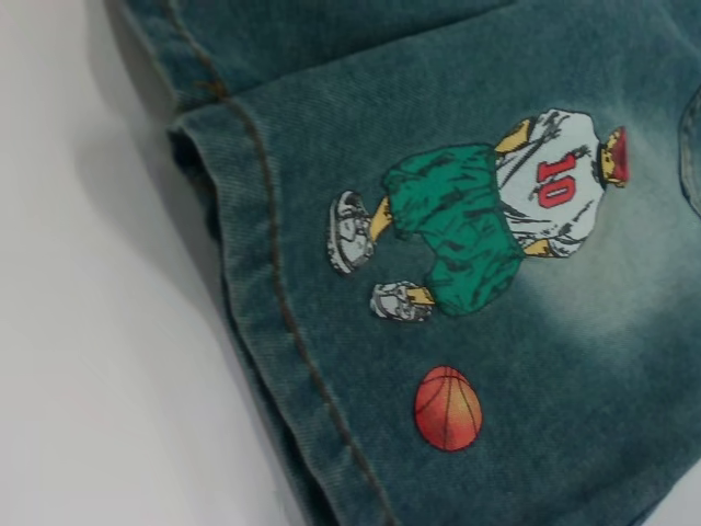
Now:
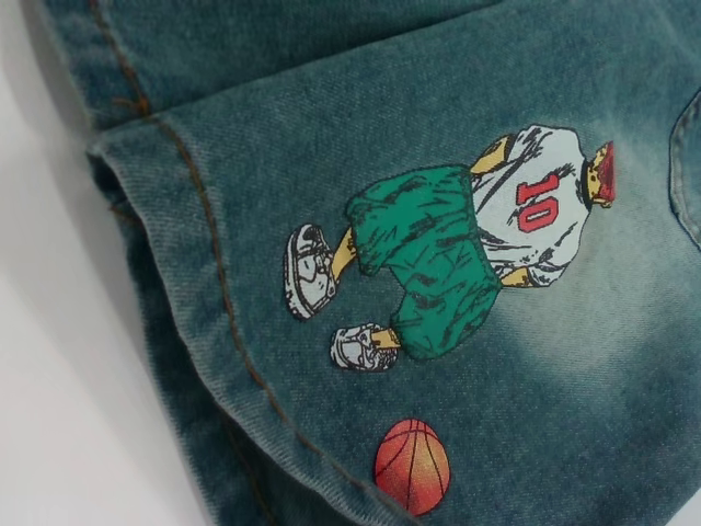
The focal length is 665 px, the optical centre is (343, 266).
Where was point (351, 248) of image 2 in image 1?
[387, 214]
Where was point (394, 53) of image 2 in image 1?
[426, 43]
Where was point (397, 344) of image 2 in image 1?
[431, 301]
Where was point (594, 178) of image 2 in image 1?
[608, 159]
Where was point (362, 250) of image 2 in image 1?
[396, 216]
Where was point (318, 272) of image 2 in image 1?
[357, 233]
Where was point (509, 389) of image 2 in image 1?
[534, 347]
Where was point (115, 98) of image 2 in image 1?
[191, 81]
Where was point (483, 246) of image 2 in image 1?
[506, 218]
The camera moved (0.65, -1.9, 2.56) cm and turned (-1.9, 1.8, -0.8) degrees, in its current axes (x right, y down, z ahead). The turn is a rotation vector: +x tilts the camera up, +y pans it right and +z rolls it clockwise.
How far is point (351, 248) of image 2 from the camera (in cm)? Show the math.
In image 1: (387, 214)
Lens distortion: small
Corrected for the turn = (387, 214) rotated by (1.9, -1.8, 0.8) degrees = (367, 192)
Shift in y = 192 - 248 = -56 px
Pixels from centre = 192 - 266 = -74 px
Depth = (focal length · move down - pixels from centre · move ahead) / shift = (665 · (-1.9) - (-74) · 2.56) / (-56) = (-1263.5 - (-189.44)) / (-56) = -1074.06 / (-56) = 19.2 cm
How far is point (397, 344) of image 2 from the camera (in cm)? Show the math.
In image 1: (431, 301)
Lens distortion: small
Corrected for the turn = (431, 301) rotated by (1.9, -1.8, 0.8) degrees = (409, 280)
Shift in y = 280 - 344 = -64 px
Pixels from centre = 280 - 266 = 14 px
Depth = (focal length · move down - pixels from centre · move ahead) / shift = (665 · (-1.9) - 14 · 2.56) / (-64) = (-1263.5 - 35.84) / (-64) = -1299.34 / (-64) = 20.3 cm
